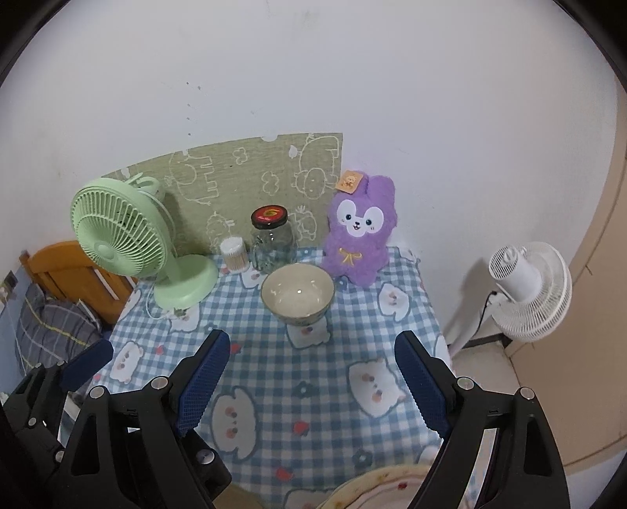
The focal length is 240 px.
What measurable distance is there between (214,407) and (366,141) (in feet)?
1.78

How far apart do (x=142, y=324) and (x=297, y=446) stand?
40.9 centimetres

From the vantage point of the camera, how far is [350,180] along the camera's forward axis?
44.1cm

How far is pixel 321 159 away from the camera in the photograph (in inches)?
17.39

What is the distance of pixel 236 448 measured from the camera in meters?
0.27

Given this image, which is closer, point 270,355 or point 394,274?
point 270,355

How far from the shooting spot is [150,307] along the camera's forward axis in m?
0.47

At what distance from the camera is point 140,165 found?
1.340 feet

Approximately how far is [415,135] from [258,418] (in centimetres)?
57.8

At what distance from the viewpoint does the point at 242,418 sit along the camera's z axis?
0.31 m

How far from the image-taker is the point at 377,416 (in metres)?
0.30

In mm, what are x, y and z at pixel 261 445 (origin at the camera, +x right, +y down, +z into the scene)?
(-72, 255, 275)

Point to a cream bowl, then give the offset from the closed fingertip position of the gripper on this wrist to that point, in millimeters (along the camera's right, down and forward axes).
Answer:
(297,292), offset (-27, 7, 319)

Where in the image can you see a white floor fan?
(528, 289)

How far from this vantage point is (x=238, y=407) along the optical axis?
0.32 metres

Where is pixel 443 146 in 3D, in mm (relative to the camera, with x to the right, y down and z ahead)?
(280, -260, 408)

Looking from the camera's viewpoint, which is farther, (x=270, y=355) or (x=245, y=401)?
(x=270, y=355)

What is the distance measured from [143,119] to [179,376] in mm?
531

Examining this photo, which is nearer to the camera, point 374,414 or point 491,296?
point 374,414
